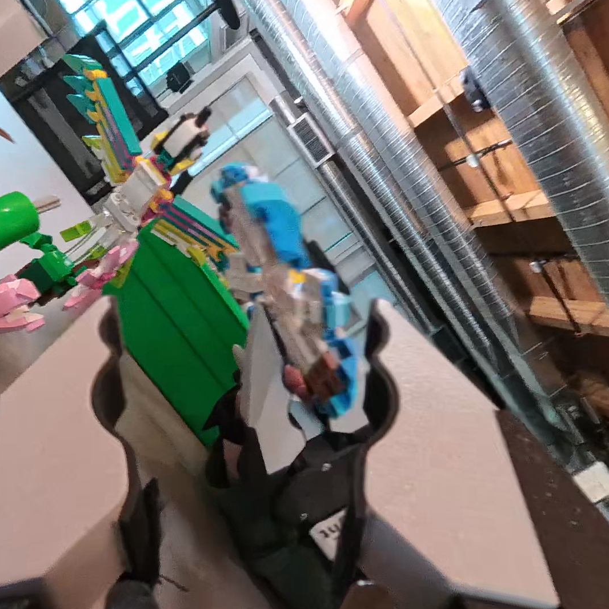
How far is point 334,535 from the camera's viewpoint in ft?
0.90

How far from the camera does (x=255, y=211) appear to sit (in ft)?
0.51

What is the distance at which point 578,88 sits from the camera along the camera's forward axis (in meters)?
2.69

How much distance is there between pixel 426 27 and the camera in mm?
4455

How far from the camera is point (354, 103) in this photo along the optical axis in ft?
16.52

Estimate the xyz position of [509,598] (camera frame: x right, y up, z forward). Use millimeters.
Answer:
(26, -39, 61)

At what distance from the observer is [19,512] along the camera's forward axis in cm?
6.2

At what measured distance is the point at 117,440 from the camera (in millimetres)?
76

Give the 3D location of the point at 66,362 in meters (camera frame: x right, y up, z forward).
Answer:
(-0.053, -0.013, 0.095)

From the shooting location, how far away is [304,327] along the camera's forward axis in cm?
18.1

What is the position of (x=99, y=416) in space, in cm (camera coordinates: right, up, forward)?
(-4.1, -2.2, 8.3)

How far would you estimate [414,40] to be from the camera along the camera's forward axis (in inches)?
186.56
